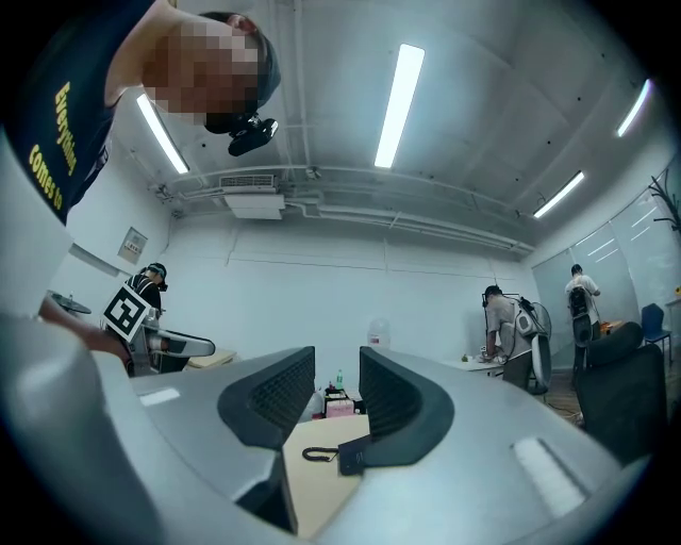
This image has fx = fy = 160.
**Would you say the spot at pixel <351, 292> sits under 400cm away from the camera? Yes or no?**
Yes

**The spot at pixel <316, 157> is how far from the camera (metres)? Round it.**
2.22m

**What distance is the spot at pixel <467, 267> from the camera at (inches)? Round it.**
105in

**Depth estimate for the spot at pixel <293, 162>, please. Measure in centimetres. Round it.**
223cm

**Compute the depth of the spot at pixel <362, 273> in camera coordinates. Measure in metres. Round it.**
2.45m

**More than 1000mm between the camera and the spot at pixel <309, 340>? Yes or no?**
Yes

